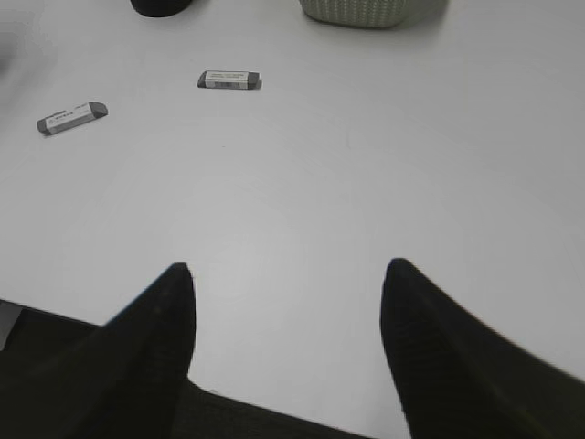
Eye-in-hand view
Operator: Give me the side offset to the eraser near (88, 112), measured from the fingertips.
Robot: 19.1 cm left
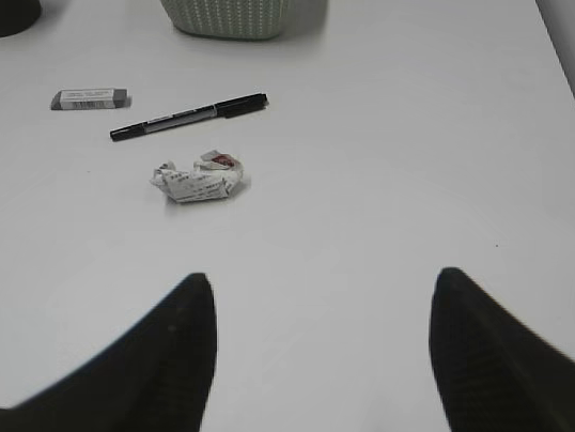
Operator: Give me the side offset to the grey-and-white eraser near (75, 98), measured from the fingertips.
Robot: 21.0 cm left
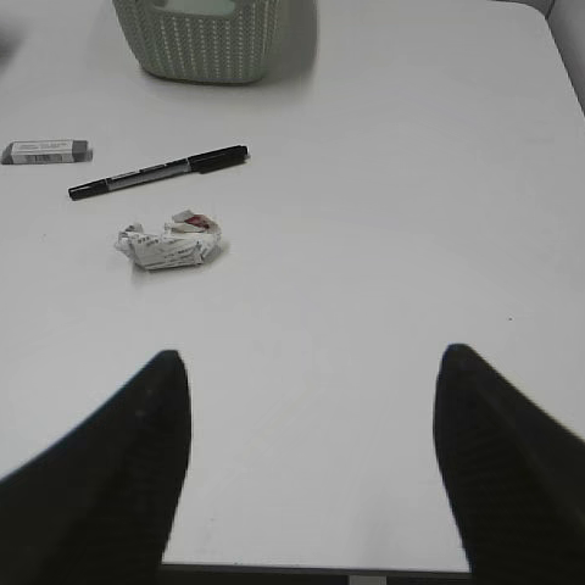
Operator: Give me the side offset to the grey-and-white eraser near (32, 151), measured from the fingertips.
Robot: 20.8 cm left
